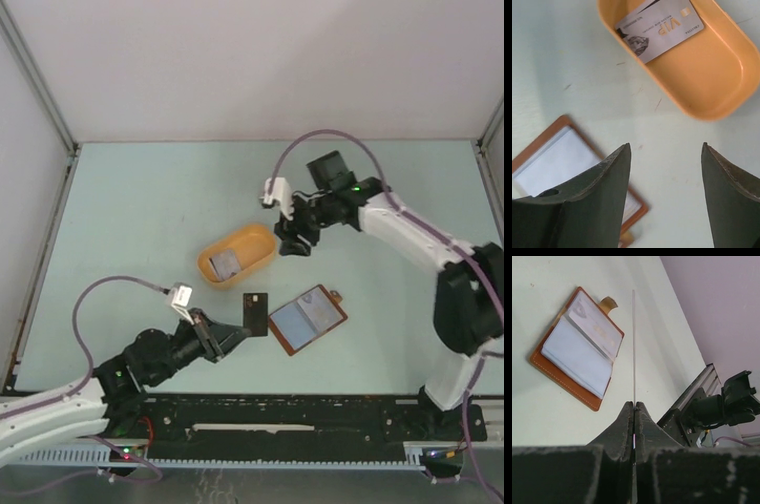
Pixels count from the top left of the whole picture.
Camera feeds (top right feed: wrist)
how far do I still have to push forward to be even with the tray @ [749, 72]
Use centimeters. A rough figure will do. Just the number. 13
How far do I shift left or right to line up with the tray @ [749, 72]? Use centimeters. A rough figure will do. Just the number. Count right as positive. 10
